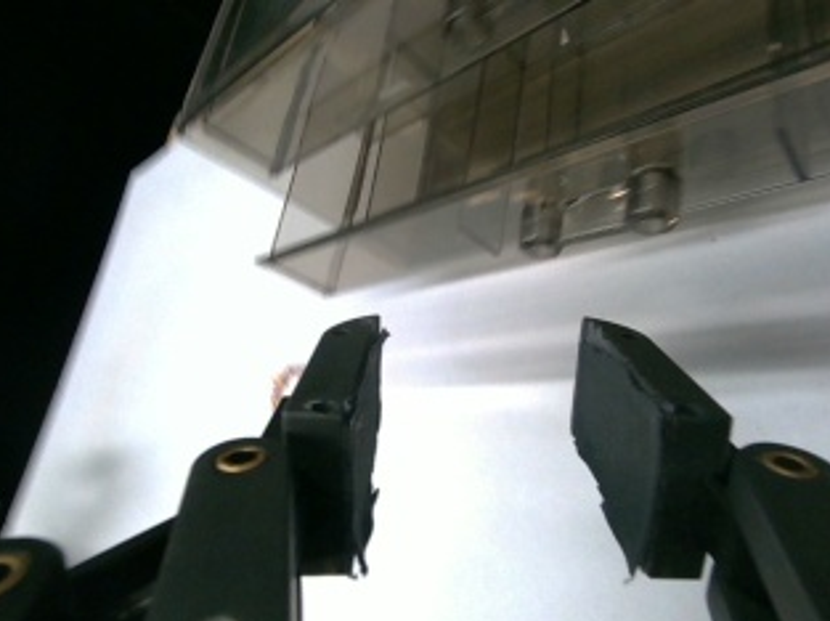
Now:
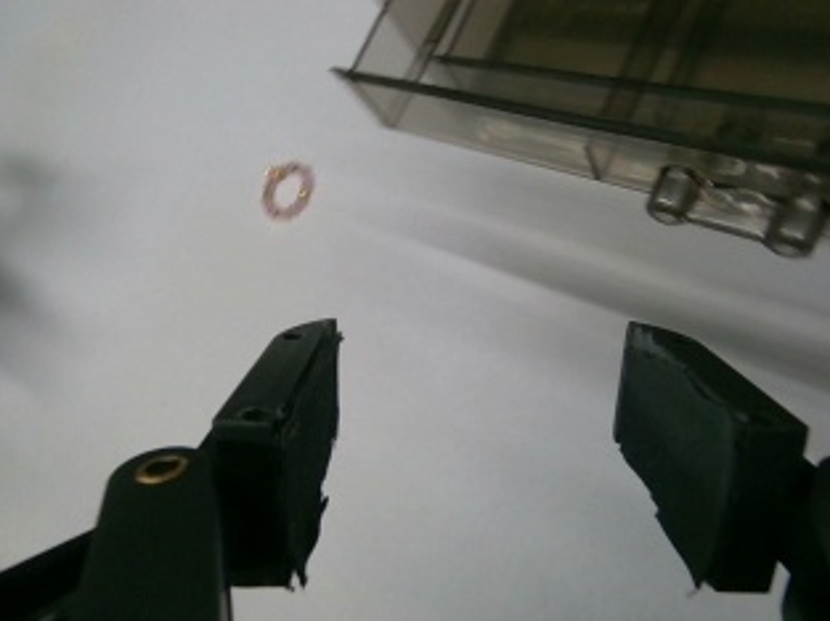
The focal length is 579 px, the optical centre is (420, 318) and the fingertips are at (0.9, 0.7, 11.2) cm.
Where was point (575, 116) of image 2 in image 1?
[441, 196]
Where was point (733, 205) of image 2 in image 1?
[589, 211]
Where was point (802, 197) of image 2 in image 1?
[641, 172]
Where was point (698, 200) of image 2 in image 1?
[562, 224]
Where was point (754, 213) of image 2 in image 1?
[609, 208]
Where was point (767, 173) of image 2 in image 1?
[605, 162]
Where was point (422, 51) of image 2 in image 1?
[344, 223]
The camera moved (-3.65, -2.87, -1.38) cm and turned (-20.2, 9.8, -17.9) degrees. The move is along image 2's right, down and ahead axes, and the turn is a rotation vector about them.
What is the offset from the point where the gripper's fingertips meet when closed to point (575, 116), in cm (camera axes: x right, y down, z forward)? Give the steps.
Same point in image 1: (441, 196)
Lens distortion: small
Corrected for the turn = (441, 196) rotated by (20.2, -9.8, 17.9) degrees = (416, -44)
Parallax in y = -44 - 116 = -160 px
Pixels from centre = -44 - 318 = -362 px
Depth = (focal length * move down - pixels from centre * move ahead) / parallax = (579 * (-2.87) - (-362) * (-1.38)) / (-160) = (-1661.73 - 499.56) / (-160) = -2161.29 / (-160) = 13.5 cm
Right of the camera = (x - centre x) * depth / focal length = (575 - 420) * 13.5 / 579 = 3.6 cm
Down from the camera = (y - centre y) * depth / focal length = (116 - 318) * 13.5 / 579 = -4.7 cm
From the fingertips = (right, down, depth) - fingertips = (3.6, -4.7, 13.5) - (0.9, 0.7, 11.2) = (2.7, -5.4, 2.3) cm
Between the fingers? no
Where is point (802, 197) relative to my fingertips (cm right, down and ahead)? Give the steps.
Same point in image 1: (641, 172)
Lens distortion: small
Corrected for the turn = (641, 172) rotated by (20.2, -9.8, 17.9) degrees = (626, 15)
Parallax in y = 15 - 197 = -182 px
Pixels from centre = 15 - 318 = -303 px
Depth = (focal length * move down - pixels from centre * move ahead) / parallax = (579 * (-2.87) - (-303) * (-1.38)) / (-182) = (-1661.73 - 418.14) / (-182) = -2079.87 / (-182) = 11.4 cm
Right of the camera = (x - centre x) * depth / focal length = (802 - 420) * 11.4 / 579 = 7.5 cm
Down from the camera = (y - centre y) * depth / focal length = (197 - 318) * 11.4 / 579 = -2.4 cm
From the fingertips = (right, down, depth) - fingertips = (7.5, -2.4, 11.4) - (0.9, 0.7, 11.2) = (6.6, -3.1, 0.2) cm
Between the fingers? no
